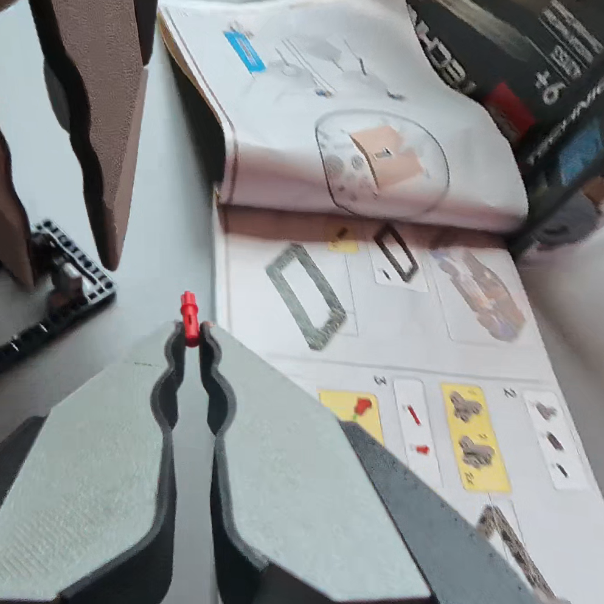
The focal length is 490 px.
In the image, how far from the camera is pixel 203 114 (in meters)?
0.340

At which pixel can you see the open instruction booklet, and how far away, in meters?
[401,295], 0.300 meters

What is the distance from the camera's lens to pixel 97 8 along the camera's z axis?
142mm

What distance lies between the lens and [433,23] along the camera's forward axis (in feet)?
1.381

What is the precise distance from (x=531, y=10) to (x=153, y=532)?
39.2 cm

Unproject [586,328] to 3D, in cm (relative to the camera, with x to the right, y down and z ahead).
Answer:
(16.7, 2.1, 34.8)

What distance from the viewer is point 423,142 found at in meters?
0.326

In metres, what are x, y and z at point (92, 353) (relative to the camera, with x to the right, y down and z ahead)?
(-0.099, 0.024, 0.215)

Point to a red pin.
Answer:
(187, 311)

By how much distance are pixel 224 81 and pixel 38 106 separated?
0.115 metres

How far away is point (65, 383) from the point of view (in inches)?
7.94

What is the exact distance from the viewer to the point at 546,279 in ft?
1.192

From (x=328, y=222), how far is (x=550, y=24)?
17.4 centimetres

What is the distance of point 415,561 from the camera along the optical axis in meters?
0.070

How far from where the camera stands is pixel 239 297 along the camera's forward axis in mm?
259
